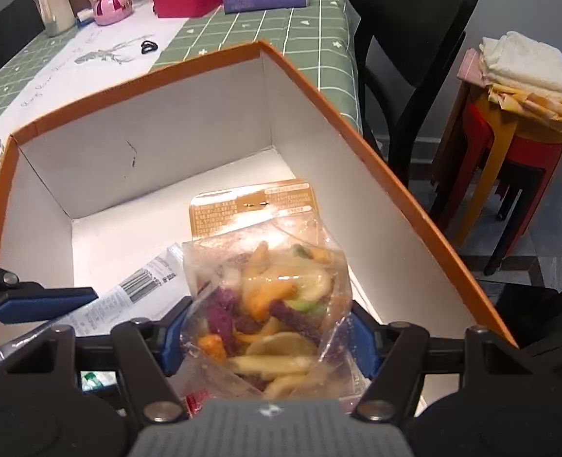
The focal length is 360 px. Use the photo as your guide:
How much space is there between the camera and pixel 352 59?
481 millimetres

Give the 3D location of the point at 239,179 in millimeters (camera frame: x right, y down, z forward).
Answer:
(-37, -43, 322)

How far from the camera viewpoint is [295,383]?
4.36 inches

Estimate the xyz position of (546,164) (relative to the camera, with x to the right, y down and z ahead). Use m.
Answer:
(0.643, -0.149, 0.699)

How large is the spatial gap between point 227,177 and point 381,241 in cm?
18.0

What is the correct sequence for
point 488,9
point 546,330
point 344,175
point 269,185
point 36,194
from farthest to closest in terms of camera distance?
point 488,9
point 546,330
point 36,194
point 344,175
point 269,185

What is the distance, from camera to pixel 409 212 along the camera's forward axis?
0.152m

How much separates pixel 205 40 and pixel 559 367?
2.194ft

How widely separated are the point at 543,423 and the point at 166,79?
11.18 inches

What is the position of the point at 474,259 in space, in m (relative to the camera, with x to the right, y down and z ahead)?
(0.632, 0.105, 1.068)

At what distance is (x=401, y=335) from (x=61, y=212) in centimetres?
30.5

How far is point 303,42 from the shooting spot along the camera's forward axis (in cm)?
47.9

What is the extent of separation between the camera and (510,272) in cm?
103.3

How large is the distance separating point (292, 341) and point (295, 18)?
0.581 m

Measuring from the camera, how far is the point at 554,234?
1.082m

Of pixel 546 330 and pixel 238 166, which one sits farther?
pixel 546 330

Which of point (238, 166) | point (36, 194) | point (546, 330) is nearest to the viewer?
point (36, 194)

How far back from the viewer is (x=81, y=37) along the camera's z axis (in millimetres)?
635

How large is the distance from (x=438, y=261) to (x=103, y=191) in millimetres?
275

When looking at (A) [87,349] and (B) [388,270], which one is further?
(B) [388,270]

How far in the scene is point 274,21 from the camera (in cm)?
54.0

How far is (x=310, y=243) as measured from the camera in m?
0.151

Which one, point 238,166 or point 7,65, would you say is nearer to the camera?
point 238,166
